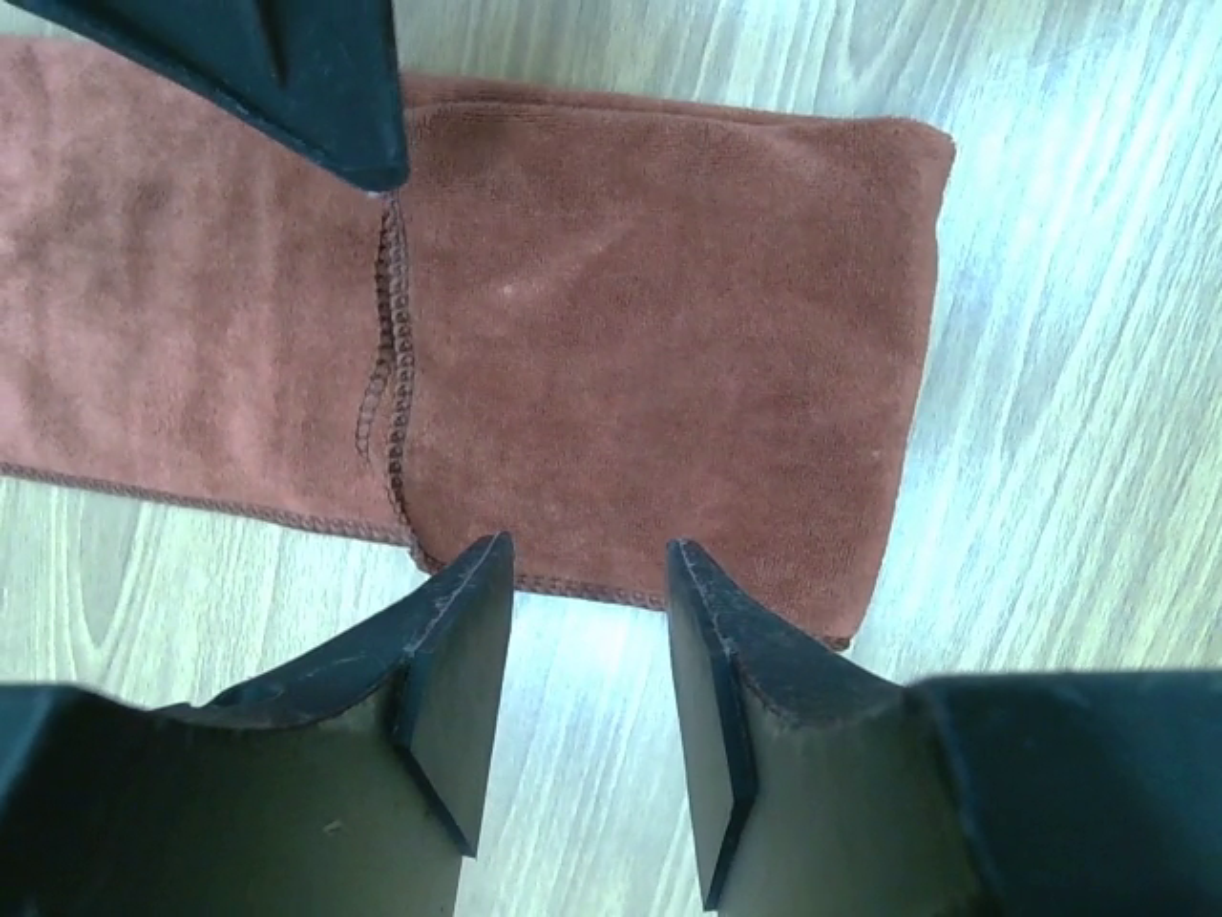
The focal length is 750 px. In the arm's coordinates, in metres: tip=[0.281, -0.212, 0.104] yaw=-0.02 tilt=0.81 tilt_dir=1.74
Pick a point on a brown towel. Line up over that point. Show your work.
Brown towel: at (631, 323)
Spot straight below the gripper: (646, 497)
Offset right in the picture ≈ -0.005 m
Offset up in the picture ≈ 0.051 m
Picture right, in the arm's axes = (cos(yaw), sin(yaw)) = (cos(-0.02), sin(-0.02)) = (1.000, -0.020)
Picture up, in the arm's axes = (-sin(yaw), cos(yaw)) = (0.020, 1.000)
Move = offset right · picture right + offset up · picture up = -0.005 · (1.000, -0.020) + 0.051 · (0.020, 1.000) = (-0.004, 0.051) m
Target = tip + move = (0.281, -0.212) + (-0.004, 0.051) = (0.277, -0.161) m
Distance to move = √((-0.004)² + 0.051²) = 0.051 m
Lined up before the move (within 0.02 m)? 0.051 ≥ 0.02, so no
